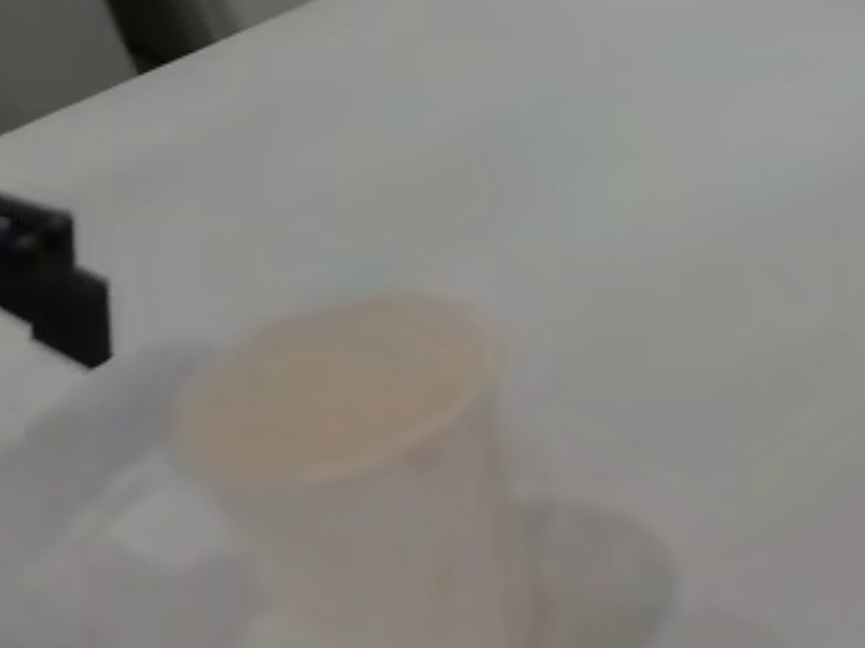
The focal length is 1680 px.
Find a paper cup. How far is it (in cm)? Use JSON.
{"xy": [365, 510], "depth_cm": 34.3}
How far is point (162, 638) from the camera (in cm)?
43.5
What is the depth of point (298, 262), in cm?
59.6
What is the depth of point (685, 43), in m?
0.68
